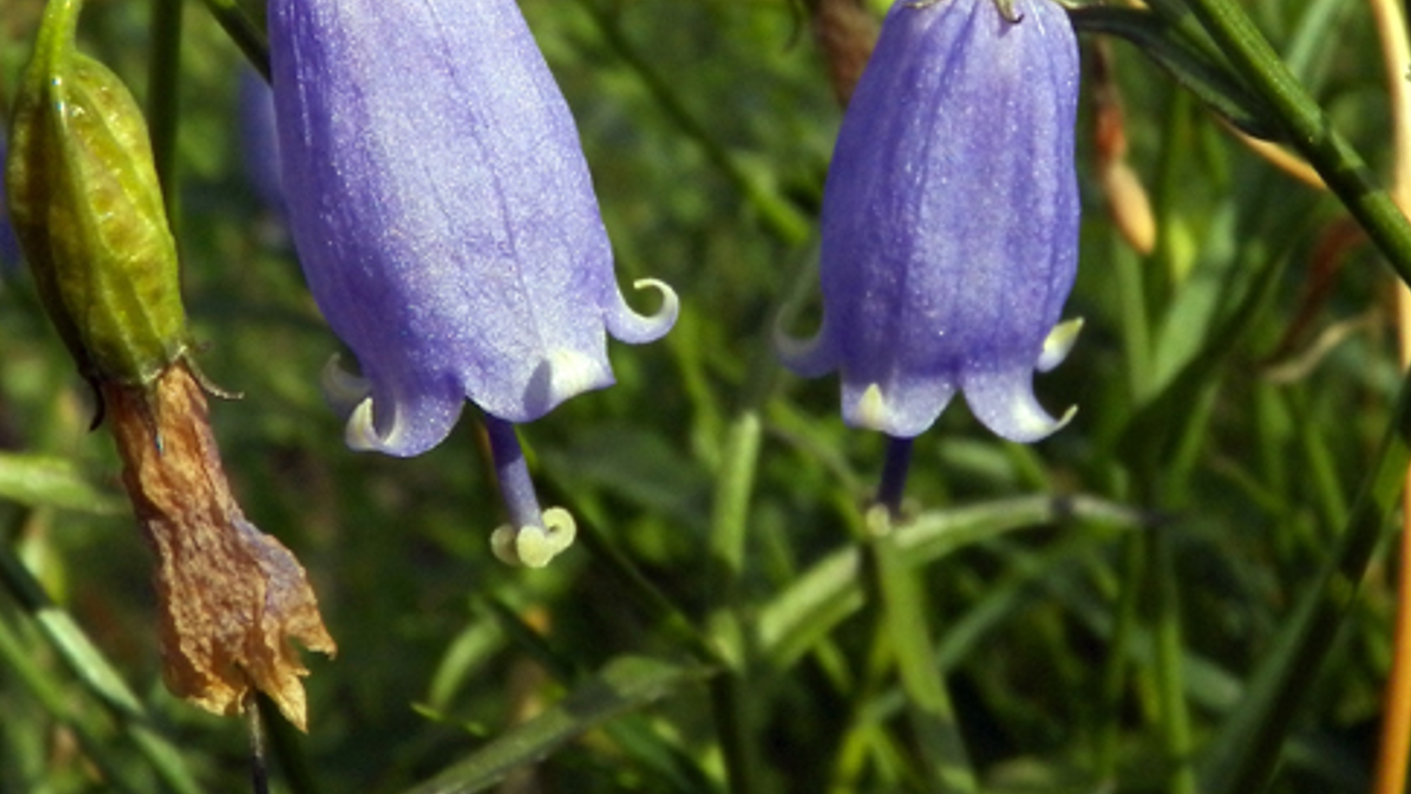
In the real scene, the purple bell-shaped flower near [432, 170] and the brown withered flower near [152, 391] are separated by 10 millimeters, point to point.
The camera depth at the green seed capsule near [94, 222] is 99 millimeters.
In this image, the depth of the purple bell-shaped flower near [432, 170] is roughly 103 millimeters.
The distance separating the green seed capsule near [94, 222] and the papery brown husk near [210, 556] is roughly 11 millimeters.
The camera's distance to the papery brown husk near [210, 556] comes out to 102 millimeters.
